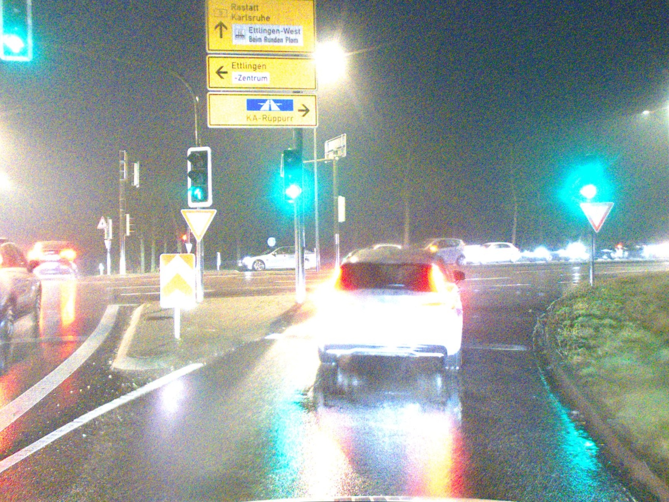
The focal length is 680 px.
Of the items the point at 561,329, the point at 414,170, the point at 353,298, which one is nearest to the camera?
the point at 353,298

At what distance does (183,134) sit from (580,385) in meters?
10.8

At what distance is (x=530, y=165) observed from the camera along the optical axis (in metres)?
68.0

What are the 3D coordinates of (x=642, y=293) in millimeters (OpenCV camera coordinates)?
(7578, 997, 16393)

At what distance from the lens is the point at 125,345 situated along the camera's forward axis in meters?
10.1

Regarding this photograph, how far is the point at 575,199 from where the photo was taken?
57.6ft

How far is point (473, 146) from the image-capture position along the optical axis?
66675 millimetres

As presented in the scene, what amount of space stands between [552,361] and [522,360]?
382mm

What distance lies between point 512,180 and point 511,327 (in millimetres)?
46724

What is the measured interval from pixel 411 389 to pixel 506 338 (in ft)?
13.6

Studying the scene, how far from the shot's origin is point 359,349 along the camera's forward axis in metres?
7.69

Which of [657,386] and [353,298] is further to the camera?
[353,298]

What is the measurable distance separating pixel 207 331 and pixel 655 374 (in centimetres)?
669

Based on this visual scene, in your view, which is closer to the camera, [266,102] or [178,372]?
[178,372]

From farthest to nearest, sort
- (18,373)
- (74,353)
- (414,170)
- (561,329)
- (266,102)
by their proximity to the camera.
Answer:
(414,170) > (266,102) > (561,329) > (74,353) > (18,373)

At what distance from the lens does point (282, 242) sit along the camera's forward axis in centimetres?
5154

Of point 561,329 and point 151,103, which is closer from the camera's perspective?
point 151,103

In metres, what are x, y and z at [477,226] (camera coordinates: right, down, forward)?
(14.13, -2.35, 66.44)

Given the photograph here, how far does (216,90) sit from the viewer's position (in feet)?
50.0

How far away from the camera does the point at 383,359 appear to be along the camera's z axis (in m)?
7.67

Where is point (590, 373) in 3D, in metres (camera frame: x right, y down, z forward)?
(2.82, 1.29, 7.36)

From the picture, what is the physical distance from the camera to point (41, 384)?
293 inches

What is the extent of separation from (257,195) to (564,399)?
56.0 meters
